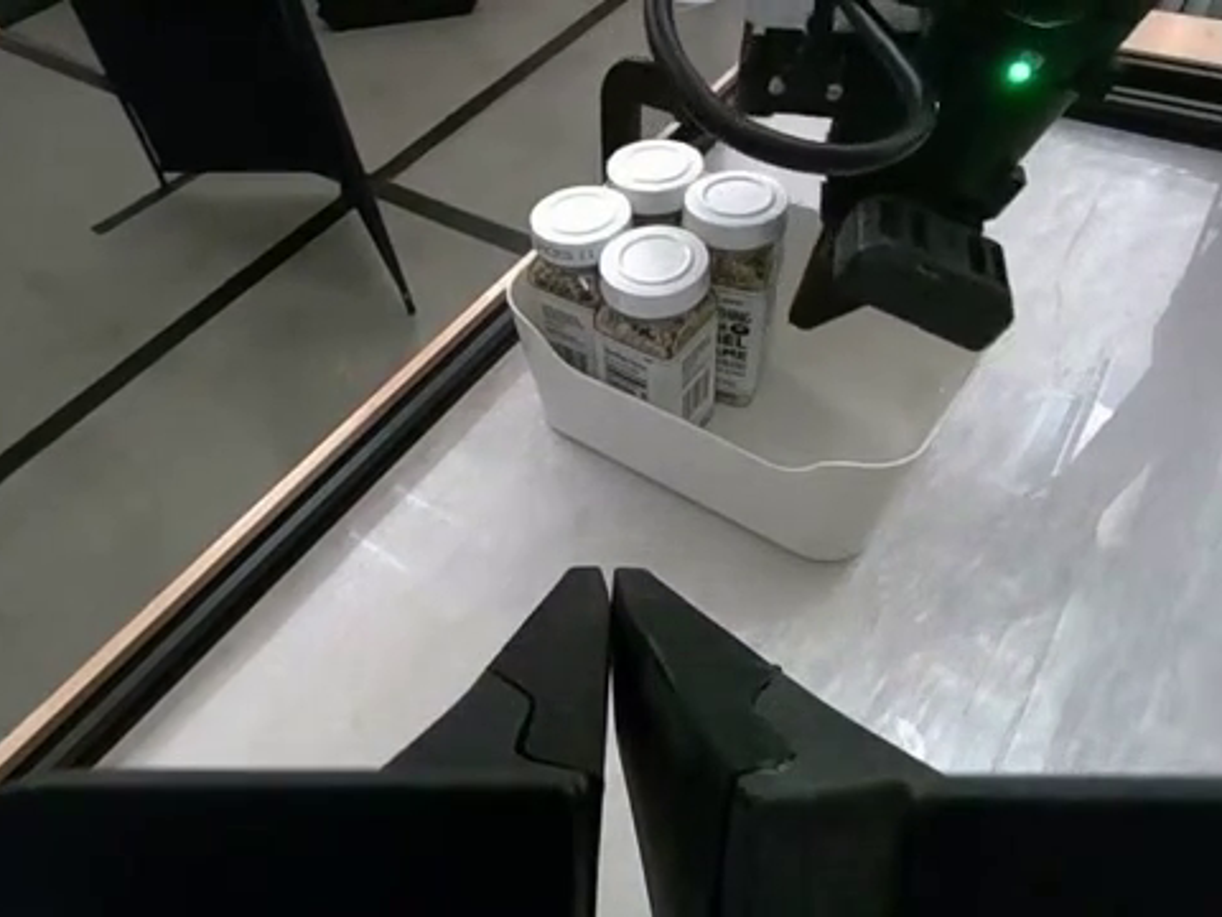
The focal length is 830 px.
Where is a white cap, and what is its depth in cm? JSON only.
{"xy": [653, 263], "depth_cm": 32.9}
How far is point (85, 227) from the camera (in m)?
2.221
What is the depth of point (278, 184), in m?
2.231
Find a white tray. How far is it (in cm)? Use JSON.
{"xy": [892, 380], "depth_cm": 41.1}
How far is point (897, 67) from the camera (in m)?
0.253
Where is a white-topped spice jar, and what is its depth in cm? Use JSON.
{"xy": [660, 317], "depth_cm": 32.6}
